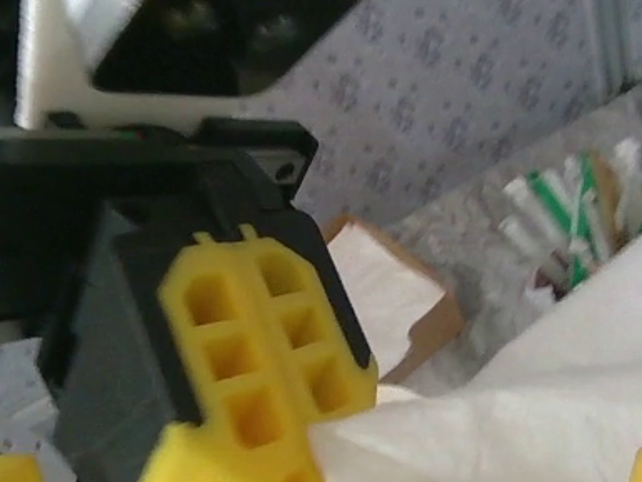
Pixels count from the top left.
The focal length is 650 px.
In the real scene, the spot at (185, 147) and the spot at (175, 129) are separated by 0.6 inches, point to point.
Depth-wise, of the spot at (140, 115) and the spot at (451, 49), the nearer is the spot at (140, 115).
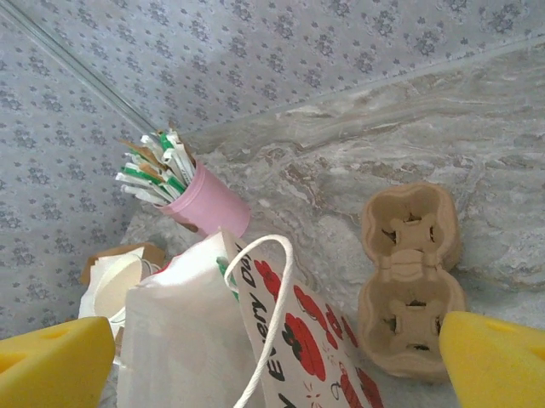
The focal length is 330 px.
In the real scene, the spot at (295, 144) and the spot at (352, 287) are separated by 13.4 inches, point to point.
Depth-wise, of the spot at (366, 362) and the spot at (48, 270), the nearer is the spot at (366, 362).
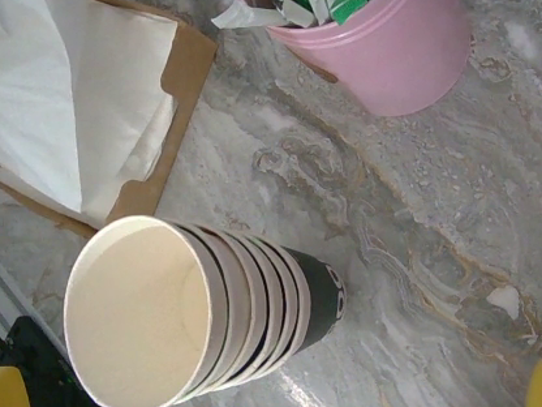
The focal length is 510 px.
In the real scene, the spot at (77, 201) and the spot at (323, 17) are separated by 12.2 inches, point to point.
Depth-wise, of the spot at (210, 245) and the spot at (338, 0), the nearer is the spot at (338, 0).
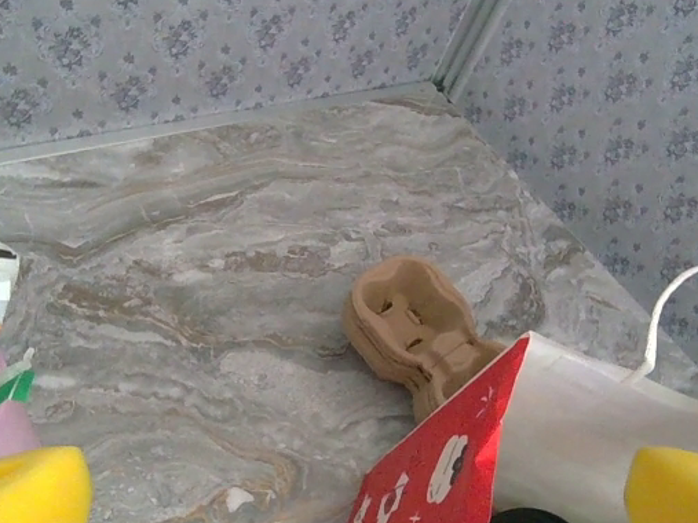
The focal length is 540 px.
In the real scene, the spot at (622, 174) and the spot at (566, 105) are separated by 5.2 inches, point to point.
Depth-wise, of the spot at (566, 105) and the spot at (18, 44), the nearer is the spot at (18, 44).
